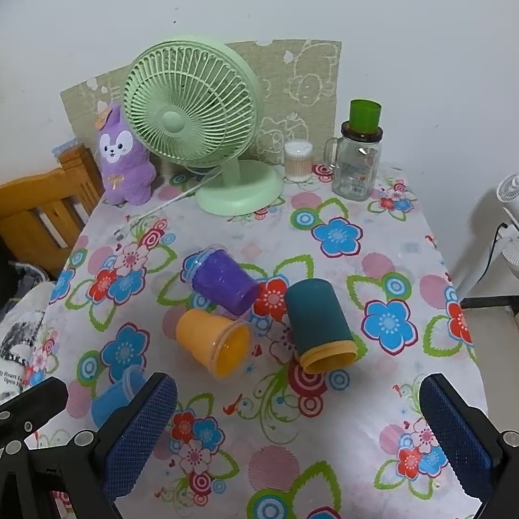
Question: From the camera's view, which side of the purple plush toy located at <127, 170> should you push, left or right, to slide it toward the purple cup located at <217, 277>?
(A) left
(B) right
Answer: A

Question: If the robot grabbed the purple cup located at <217, 277> when it meant to grab the purple plush toy located at <127, 170>, did it err to the left or right?
(A) left
(B) right
Answer: B

Question: If a photographer sorted just the purple plush toy located at <127, 170> and the orange cup located at <217, 341> into near and far layers, would the orange cup located at <217, 341> go in the foreground or the background?
(A) the background
(B) the foreground
Answer: B

Question: Suppose scene points in front of the lens get negative z values. Which object's z is the minimum of the two, the purple plush toy located at <127, 170> or the green fan located at <193, 99>?
(A) the purple plush toy
(B) the green fan
Answer: A

